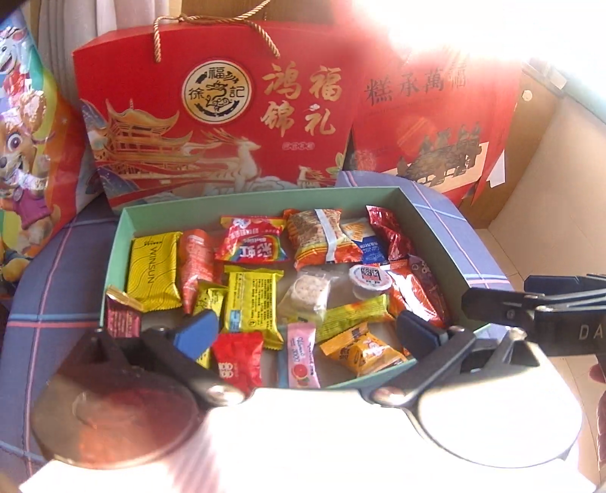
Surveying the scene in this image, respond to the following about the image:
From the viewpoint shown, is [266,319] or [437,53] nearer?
[266,319]

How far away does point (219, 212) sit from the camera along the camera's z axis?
0.335 metres

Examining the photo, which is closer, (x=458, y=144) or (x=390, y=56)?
(x=390, y=56)

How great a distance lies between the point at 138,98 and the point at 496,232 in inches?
60.92

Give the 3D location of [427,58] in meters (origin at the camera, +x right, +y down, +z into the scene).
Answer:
(0.201, -0.303, 0.356)

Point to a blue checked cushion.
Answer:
(57, 296)

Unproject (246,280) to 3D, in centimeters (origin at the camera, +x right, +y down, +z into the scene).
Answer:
(-6.1, 3.8, 28.7)

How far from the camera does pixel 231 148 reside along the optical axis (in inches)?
11.91

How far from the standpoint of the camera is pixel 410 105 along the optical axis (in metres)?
0.426

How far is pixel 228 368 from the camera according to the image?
8.67 inches

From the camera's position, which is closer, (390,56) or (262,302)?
(262,302)

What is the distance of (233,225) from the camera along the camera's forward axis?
324 mm

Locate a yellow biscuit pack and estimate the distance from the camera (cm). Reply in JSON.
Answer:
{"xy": [251, 305], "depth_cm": 26.8}

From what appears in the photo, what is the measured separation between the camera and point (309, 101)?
0.917 ft

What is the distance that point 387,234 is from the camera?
0.354 m

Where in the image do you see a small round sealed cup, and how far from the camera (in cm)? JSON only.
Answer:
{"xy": [371, 280], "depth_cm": 29.5}

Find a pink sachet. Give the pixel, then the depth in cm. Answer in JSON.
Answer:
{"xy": [300, 354], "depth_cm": 24.2}

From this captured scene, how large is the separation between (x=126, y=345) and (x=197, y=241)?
24.7 cm

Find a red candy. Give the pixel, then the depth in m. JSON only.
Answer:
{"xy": [237, 358], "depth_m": 0.226}

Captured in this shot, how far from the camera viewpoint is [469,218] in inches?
46.36

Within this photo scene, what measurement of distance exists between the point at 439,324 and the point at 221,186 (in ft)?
1.016

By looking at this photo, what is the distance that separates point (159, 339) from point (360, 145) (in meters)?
0.461
